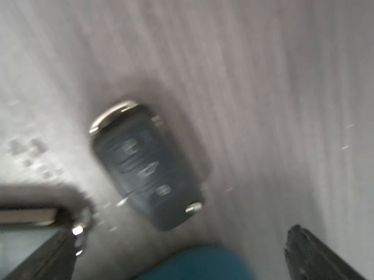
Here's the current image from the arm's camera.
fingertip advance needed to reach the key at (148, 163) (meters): 0.025
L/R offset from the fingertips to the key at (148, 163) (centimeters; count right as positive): -1.3
